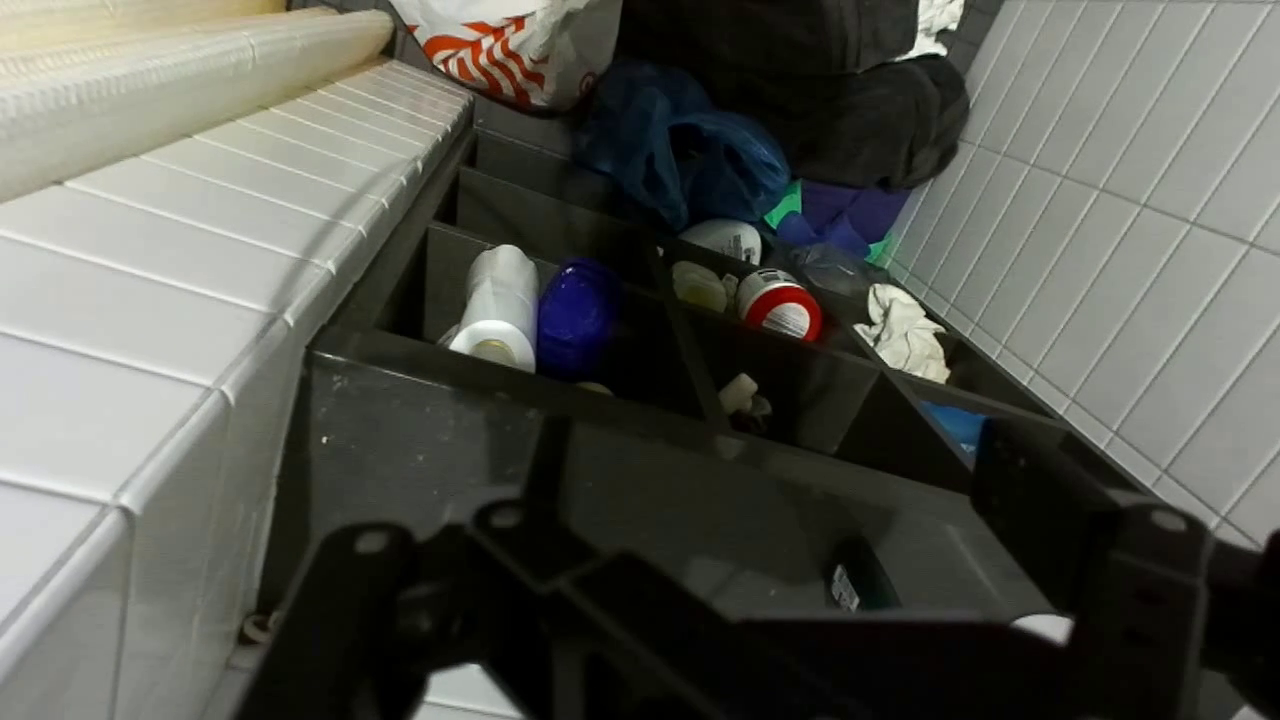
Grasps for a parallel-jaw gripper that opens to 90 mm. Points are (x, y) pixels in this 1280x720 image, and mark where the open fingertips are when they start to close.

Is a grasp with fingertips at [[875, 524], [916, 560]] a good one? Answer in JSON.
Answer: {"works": false, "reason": "misses"}

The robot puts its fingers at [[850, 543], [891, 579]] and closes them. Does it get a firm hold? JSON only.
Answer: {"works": true}

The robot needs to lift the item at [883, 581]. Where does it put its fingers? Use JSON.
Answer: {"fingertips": [[813, 590], [895, 556]]}

